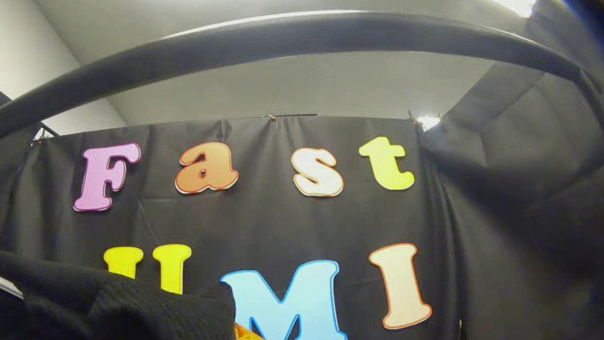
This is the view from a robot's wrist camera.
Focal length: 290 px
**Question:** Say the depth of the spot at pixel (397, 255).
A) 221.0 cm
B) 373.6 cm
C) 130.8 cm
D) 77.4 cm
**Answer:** D) 77.4 cm

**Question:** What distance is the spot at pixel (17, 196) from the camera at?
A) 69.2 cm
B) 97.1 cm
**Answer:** A) 69.2 cm

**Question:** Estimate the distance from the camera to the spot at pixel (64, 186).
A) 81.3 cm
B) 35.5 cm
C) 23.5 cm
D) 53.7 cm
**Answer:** A) 81.3 cm

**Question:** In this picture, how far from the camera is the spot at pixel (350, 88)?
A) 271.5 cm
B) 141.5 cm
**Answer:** A) 271.5 cm

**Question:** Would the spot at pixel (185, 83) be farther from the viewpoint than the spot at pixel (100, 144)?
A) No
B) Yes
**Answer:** B) Yes

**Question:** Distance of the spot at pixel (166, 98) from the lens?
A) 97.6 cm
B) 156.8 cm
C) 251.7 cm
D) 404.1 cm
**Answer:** C) 251.7 cm

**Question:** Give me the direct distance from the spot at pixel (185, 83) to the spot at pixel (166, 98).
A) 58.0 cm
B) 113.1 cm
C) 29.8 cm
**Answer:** C) 29.8 cm

